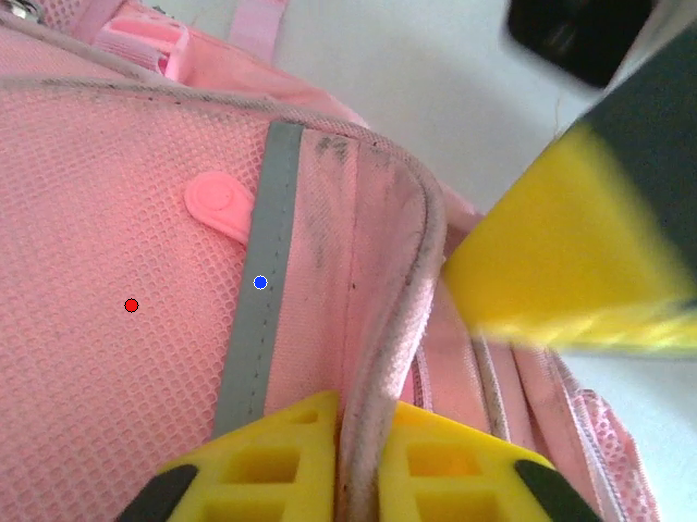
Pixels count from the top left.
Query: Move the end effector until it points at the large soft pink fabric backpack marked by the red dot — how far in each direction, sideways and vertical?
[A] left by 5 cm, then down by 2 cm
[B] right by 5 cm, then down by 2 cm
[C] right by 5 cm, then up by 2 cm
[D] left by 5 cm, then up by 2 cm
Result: D
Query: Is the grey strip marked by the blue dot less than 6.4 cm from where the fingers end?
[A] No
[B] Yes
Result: B
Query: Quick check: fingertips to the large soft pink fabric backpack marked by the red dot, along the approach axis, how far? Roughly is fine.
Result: 1 cm
